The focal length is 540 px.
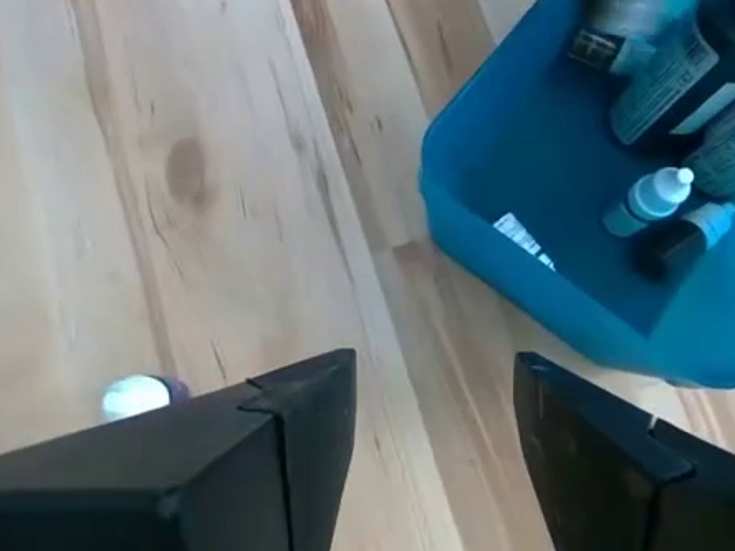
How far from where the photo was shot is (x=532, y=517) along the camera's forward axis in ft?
0.661

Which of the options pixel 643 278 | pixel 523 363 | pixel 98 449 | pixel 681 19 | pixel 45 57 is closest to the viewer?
pixel 98 449

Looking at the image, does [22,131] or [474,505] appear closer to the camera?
[474,505]

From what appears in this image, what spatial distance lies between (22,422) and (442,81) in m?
0.225

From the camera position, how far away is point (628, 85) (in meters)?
0.222

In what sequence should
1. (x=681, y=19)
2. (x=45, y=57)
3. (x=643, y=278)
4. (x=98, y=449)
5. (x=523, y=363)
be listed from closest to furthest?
(x=98, y=449) → (x=523, y=363) → (x=681, y=19) → (x=643, y=278) → (x=45, y=57)

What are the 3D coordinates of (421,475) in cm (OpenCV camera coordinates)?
(2.1, 7.7, 20.6)

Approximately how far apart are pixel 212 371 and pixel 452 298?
10.1cm

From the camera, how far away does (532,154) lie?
237 mm

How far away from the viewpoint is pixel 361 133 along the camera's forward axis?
24.1 cm

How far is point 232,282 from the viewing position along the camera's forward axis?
0.224 meters

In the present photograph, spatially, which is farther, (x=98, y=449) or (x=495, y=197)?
(x=495, y=197)

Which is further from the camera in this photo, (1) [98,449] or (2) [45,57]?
(2) [45,57]

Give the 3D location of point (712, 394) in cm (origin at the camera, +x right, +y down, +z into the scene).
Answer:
(14.3, 4.9, 21.4)

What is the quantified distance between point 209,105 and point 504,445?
19.3 centimetres

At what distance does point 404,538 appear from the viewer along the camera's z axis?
0.200 meters

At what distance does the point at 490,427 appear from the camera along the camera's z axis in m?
0.210

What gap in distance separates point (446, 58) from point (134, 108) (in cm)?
14.3

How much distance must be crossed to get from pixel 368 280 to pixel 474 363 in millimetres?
55

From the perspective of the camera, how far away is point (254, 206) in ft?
0.763

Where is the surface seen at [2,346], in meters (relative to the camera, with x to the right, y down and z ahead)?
(-0.144, 0.028, 0.218)

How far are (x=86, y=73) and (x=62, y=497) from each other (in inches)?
10.20

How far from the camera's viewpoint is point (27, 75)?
0.247 m
